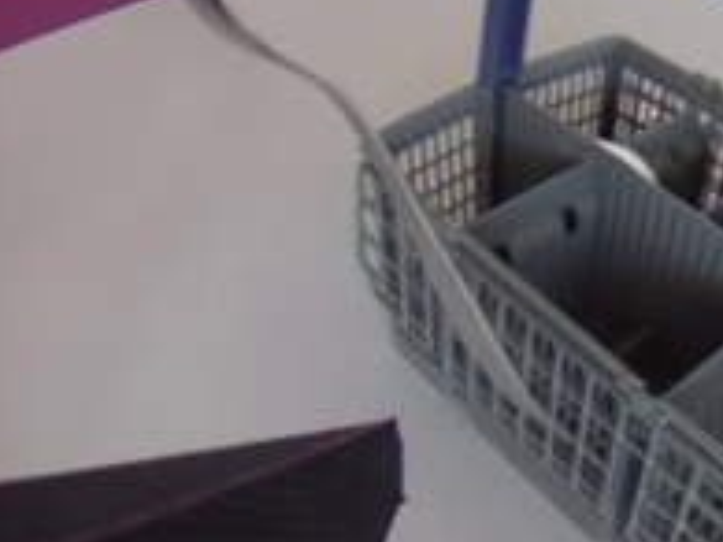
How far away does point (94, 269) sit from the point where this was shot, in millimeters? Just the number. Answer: 478
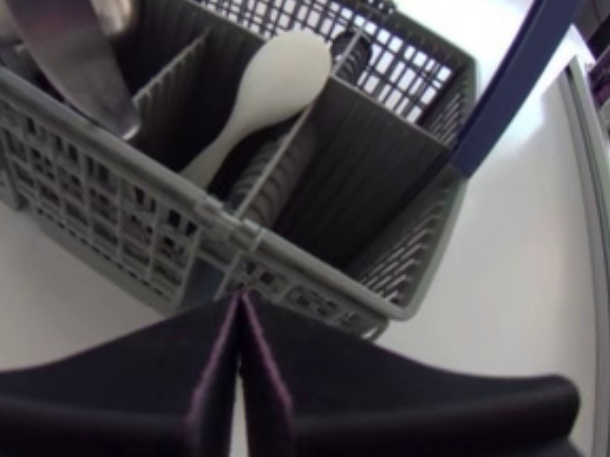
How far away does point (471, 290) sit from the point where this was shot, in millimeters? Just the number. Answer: 302
